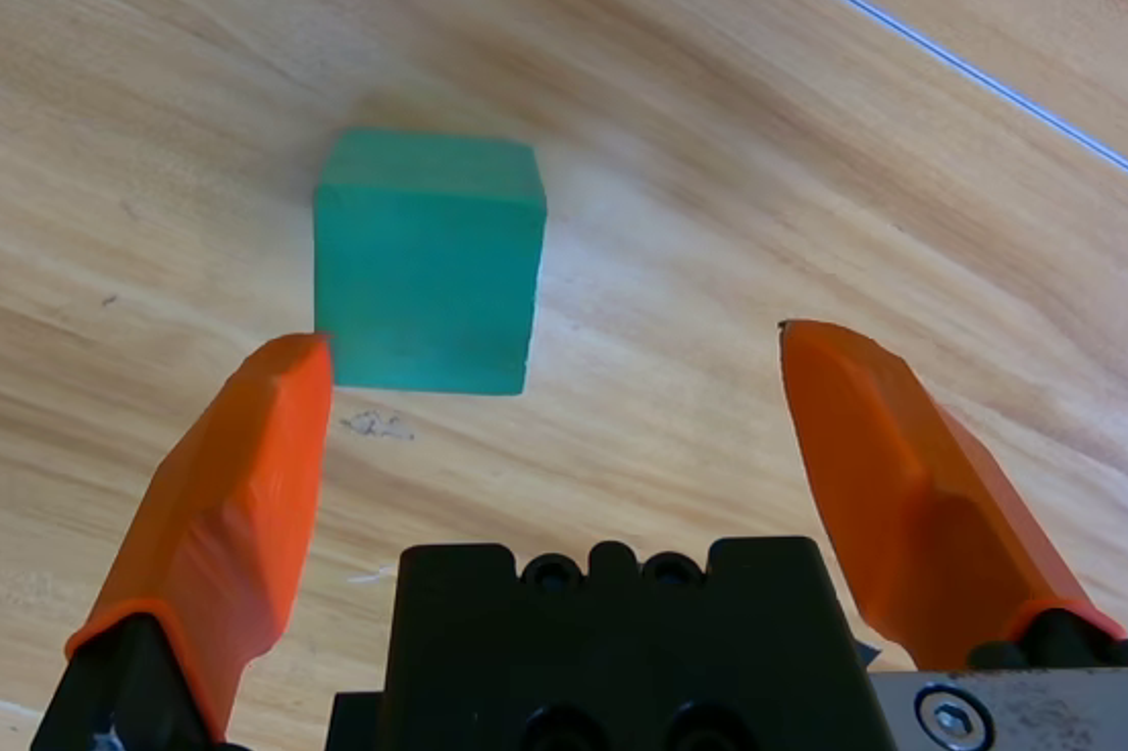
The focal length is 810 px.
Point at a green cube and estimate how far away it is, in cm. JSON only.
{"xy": [427, 260], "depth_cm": 14.6}
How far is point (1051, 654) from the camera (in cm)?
8.1
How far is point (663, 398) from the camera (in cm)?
20.7
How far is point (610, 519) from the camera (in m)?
0.23
